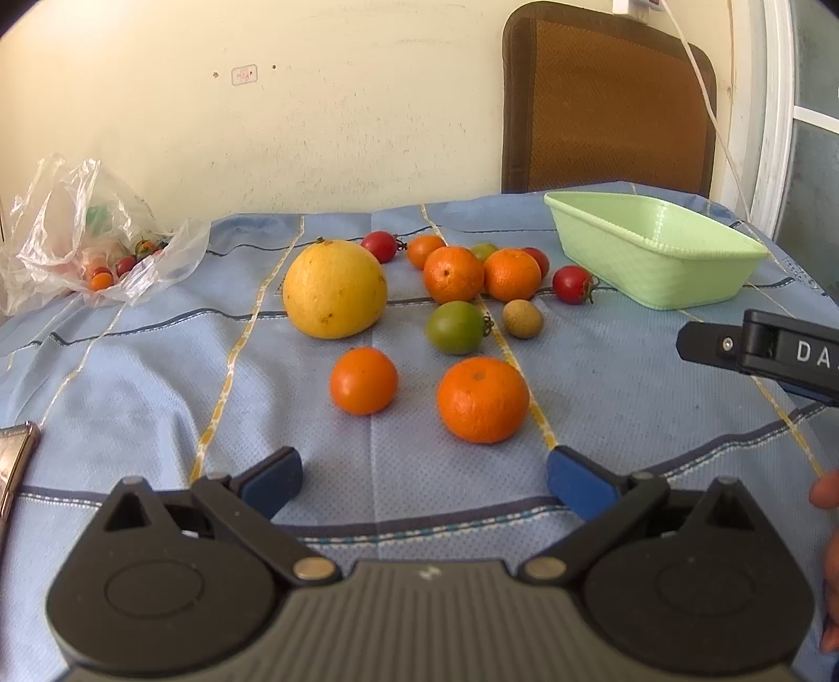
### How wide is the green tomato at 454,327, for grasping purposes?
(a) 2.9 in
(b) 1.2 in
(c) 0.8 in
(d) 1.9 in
b

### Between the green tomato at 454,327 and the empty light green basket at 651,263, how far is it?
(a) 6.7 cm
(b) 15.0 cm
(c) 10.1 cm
b

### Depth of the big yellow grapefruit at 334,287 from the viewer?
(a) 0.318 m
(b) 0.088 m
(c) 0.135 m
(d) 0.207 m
d

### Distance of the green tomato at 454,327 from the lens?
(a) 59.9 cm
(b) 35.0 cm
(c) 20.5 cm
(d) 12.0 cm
c

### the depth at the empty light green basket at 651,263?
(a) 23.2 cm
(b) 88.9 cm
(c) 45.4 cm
a

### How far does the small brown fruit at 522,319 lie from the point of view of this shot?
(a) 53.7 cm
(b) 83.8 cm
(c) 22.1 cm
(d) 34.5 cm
c

